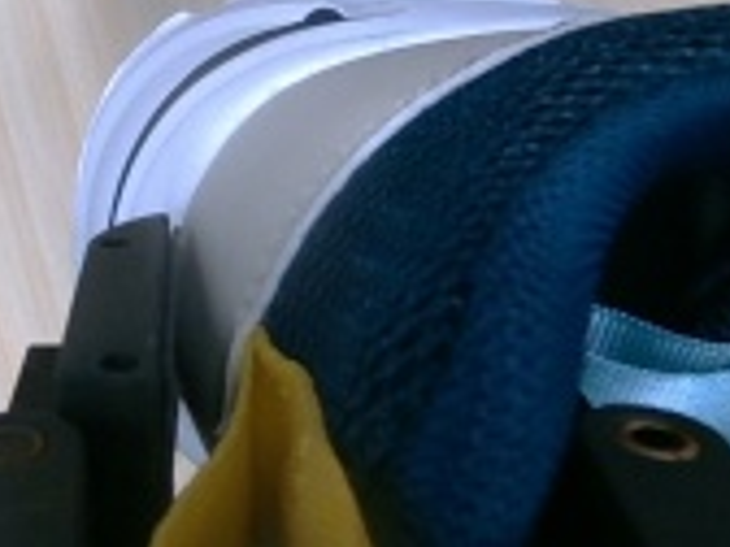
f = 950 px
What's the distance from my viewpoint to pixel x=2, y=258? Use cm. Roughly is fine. 38
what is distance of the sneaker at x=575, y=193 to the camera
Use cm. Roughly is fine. 8
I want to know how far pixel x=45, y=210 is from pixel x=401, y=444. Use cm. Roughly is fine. 34
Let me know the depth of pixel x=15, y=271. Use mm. 382
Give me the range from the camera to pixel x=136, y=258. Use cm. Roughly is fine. 10
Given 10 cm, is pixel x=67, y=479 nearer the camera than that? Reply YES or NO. YES.
